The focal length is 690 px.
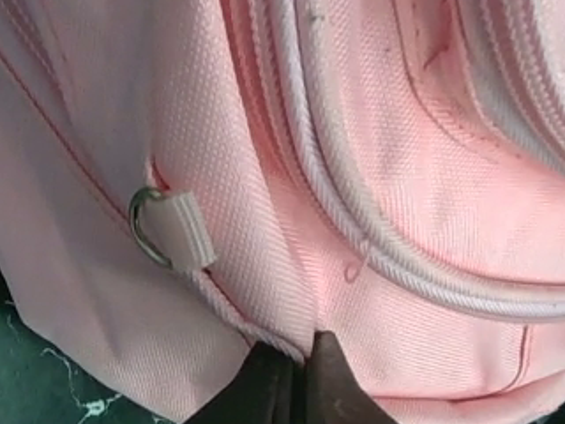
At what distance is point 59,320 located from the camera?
163mm

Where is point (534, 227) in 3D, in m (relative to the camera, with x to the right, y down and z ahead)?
(0.055, 0.003, 0.149)

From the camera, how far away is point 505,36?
11.0 centimetres

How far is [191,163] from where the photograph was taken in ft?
0.356

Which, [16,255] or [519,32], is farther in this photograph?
[16,255]

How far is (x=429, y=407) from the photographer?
16.8 centimetres

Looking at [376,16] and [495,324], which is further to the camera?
[495,324]

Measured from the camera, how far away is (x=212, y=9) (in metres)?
0.103

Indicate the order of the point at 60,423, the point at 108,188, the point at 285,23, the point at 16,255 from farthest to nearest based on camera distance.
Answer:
the point at 60,423, the point at 16,255, the point at 108,188, the point at 285,23

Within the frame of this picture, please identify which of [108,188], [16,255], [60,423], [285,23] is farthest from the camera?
[60,423]

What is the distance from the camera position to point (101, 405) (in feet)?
0.723

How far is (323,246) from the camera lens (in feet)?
0.409

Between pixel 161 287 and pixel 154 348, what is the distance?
20 mm

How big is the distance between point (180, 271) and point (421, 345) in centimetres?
6.5

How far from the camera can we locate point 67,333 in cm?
16.3

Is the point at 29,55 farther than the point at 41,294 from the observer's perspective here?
No

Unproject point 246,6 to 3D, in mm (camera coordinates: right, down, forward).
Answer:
(-5, -30, 104)

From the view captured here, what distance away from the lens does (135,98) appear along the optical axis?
0.114m

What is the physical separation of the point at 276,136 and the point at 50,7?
46mm

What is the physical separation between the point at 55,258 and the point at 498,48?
10.3 centimetres

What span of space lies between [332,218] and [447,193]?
0.090 feet

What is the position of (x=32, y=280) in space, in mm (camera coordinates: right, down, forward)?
(-59, 16, 164)
